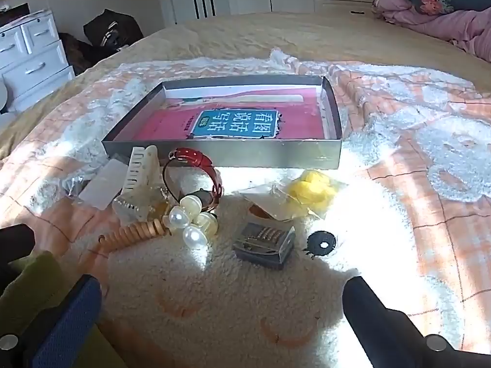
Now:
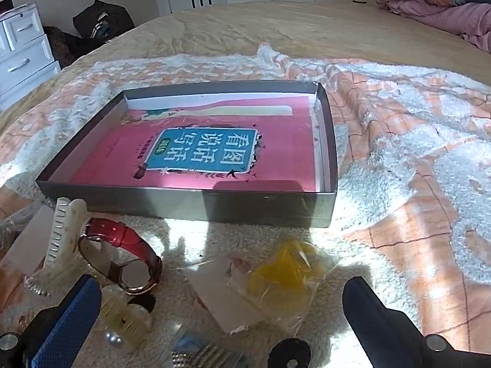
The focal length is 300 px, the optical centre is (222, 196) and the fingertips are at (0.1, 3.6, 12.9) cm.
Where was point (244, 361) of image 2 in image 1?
[293, 237]
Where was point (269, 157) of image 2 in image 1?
[289, 128]
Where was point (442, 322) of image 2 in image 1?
[426, 220]
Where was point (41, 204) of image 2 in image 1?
[108, 159]
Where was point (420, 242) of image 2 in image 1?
[404, 175]
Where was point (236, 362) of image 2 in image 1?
[288, 235]
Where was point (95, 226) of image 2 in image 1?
[181, 151]
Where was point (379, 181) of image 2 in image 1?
[372, 141]
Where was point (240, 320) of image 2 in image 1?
[285, 214]
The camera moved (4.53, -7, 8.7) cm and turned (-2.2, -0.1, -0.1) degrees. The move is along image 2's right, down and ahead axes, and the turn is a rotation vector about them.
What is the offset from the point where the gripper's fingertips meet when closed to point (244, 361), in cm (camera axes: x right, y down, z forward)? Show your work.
Same point in image 1: (293, 237)
Lens distortion: too large to triangulate
Depth ≈ 14.9 cm
Right of the camera ≈ 1.3 cm
Down from the camera ≈ 9.2 cm
From the fingertips = (right, down, depth) − fingertips = (1.3, 9.2, 14.9) − (0.1, 3.6, 12.9) = (1.2, 5.6, 2.0) cm
Is that point where the fingertips would close? no
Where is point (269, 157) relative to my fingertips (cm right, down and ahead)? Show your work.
Same point in image 1: (289, 128)
Lens distortion: too large to triangulate
Depth ≈ 31.4 cm
Right of the camera = (x − centre x) × depth ÷ focal length = (269 − 222) × 31.4 ÷ 300 = 4.9 cm
Down from the camera = (y − centre y) × depth ÷ focal length = (157 − 196) × 31.4 ÷ 300 = -4.1 cm
From the fingertips = (right, down, depth) − fingertips = (4.9, -4.1, 31.4) − (0.1, 3.6, 12.9) = (4.8, -7.7, 18.5) cm
Is that point where the fingertips would close? no
